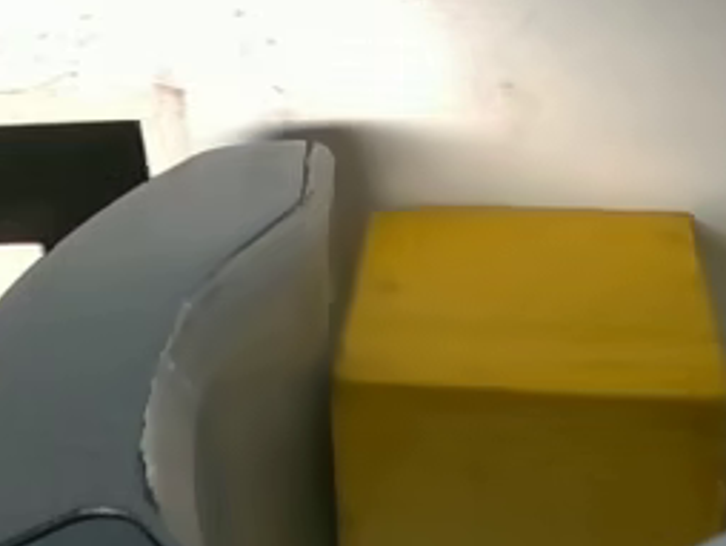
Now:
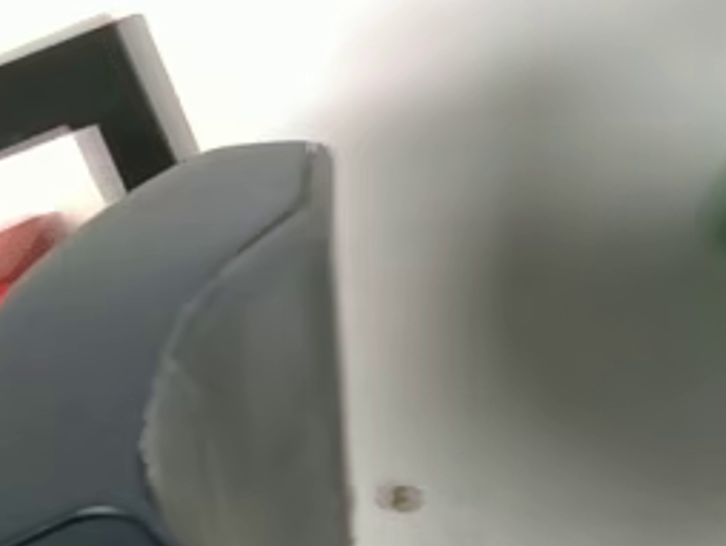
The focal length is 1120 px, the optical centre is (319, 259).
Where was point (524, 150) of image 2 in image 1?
hidden
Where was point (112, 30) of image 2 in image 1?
[127, 145]
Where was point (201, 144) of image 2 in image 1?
hidden
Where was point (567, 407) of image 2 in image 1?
out of view
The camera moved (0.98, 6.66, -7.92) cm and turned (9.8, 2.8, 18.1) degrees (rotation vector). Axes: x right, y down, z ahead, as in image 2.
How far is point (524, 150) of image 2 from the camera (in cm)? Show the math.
Same point in image 1: hidden, so can't triangulate
Depth by eye ~ 23.9 cm
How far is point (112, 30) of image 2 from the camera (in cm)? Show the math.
Same point in image 1: (127, 145)
Lens distortion: small
Corrected for the turn = (127, 145) rotated by (-9.8, -2.8, -18.1) degrees = (74, 409)
Disparity in y = 409 - 30 = 379 px
Pixels from centre = 409 - 259 = 150 px
Depth = (focal length * move down - pixels from centre * move ahead) / disparity = (1120 * 6.66 - 150 * (-7.92)) / 379 = (7459.2 - (-1188)) / 379 = 8647.2 / 379 = 22.8 cm
